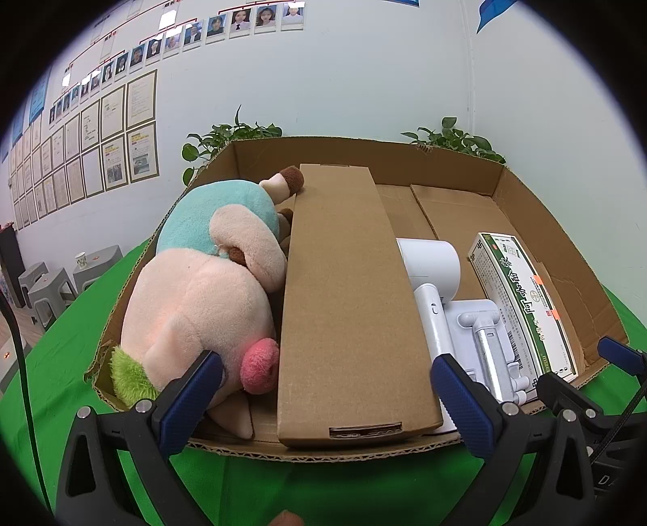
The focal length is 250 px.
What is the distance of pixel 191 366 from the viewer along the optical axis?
8.8 cm

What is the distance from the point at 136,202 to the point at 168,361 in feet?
5.09

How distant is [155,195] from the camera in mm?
1097

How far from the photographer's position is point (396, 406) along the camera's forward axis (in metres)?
0.10

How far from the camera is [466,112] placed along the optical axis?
2.953ft

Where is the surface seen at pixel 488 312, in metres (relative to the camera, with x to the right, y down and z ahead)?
(0.143, 0.029, 0.184)

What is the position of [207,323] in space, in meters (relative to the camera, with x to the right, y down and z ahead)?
(-0.055, 0.020, 0.103)

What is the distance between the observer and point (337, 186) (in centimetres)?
22.8

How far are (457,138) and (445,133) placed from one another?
0.210 ft

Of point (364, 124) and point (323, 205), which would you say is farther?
point (364, 124)

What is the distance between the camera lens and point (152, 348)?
0.296 ft

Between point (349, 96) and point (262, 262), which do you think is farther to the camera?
point (349, 96)

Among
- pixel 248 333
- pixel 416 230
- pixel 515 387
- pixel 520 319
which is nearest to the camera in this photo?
pixel 248 333

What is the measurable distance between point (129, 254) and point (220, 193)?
460 mm

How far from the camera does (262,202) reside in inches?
6.68

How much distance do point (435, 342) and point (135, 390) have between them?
0.603 feet

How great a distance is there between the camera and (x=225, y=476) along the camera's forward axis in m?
0.11

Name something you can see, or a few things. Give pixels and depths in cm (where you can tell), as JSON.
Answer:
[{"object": "green-and-white flat box", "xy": [521, 299], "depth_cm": 17.6}, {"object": "white folding stand", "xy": [481, 339], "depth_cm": 17.1}, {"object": "open cardboard tray box", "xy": [538, 226]}, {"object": "white handheld fan", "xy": [428, 274], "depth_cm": 17.9}, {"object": "long brown carton", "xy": [343, 307], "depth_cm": 13.6}]
